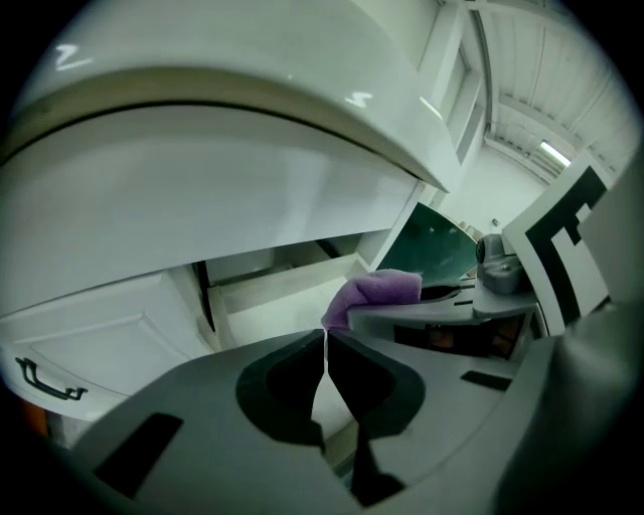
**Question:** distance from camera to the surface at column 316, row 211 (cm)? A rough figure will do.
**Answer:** About 12 cm.

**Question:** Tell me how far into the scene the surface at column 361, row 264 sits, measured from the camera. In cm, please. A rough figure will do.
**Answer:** About 28 cm.

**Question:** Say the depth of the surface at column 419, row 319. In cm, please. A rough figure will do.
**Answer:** About 7 cm.

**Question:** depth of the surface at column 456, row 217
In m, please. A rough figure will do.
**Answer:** About 2.68 m.

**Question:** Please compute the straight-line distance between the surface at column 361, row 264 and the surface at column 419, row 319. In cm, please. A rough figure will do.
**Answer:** About 20 cm.

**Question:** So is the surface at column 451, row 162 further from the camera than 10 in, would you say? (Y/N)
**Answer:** N.

